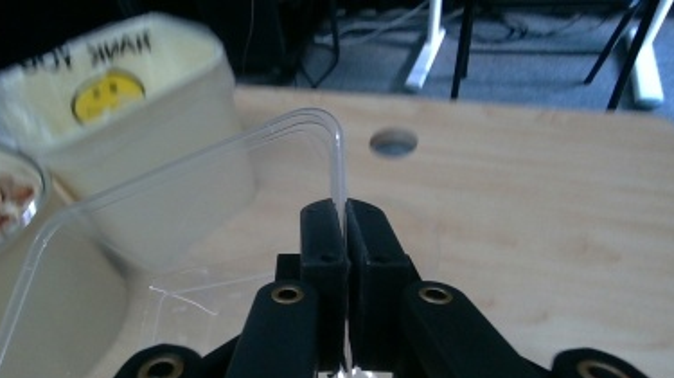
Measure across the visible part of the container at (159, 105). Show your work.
Real size ≈ 16.6 cm
Edges: (13, 147), (223, 57)
Apparent size = √((223 − 13)² + (147 − 57)²) = 228 px
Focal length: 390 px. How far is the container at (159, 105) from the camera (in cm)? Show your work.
Distance = focal length × real size / apparent size = 390 × 16.6 / 228 = 28.4 cm
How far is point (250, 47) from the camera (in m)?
1.655
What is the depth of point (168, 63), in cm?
38.3
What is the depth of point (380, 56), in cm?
178.5
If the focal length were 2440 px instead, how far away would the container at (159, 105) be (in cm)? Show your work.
Distance = focal length × real size / apparent size = 2440 × 16.6 / 228 = 177.6 cm
